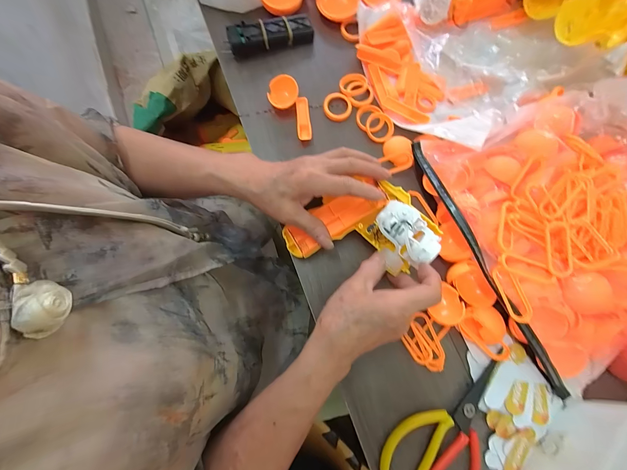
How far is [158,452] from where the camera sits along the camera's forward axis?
16.5 cm

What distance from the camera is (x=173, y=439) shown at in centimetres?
17.7

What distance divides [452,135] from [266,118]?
22.0 centimetres

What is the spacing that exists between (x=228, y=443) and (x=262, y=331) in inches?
4.87

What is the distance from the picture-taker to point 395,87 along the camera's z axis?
344mm

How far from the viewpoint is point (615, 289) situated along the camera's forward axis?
0.845 feet

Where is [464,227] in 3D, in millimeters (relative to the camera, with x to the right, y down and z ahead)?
(156, -8, 274)

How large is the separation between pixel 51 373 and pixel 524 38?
0.60 meters

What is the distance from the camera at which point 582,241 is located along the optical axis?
270 mm

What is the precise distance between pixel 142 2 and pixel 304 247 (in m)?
1.61

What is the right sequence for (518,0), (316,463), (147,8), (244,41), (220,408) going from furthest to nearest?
(147,8)
(316,463)
(518,0)
(244,41)
(220,408)

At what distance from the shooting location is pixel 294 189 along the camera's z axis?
9.89 inches

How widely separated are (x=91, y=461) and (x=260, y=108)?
1.126 feet

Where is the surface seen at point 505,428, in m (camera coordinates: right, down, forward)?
(0.192, 0.194, 0.266)

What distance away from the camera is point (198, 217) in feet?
0.99

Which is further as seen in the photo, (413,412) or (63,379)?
(413,412)

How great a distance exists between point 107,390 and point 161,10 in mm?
1596

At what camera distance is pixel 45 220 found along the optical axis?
0.16 meters

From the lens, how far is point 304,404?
224mm

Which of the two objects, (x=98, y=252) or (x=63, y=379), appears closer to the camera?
(x=63, y=379)

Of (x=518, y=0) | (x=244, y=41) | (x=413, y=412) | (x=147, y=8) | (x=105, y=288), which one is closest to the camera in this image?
(x=105, y=288)

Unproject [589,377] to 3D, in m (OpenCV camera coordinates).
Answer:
(0.276, 0.143, 0.264)

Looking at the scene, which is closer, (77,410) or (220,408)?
(77,410)
